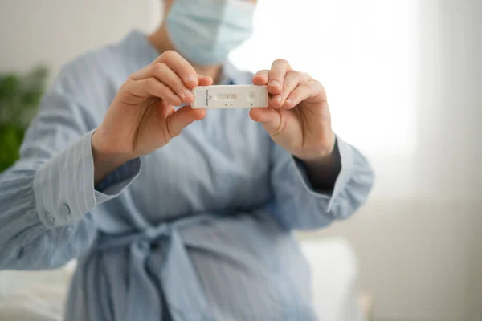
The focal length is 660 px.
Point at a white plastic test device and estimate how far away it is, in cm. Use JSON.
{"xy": [230, 96], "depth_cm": 60.4}
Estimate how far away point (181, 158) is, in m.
0.802
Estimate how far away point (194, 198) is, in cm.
82.0
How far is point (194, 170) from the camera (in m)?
0.810
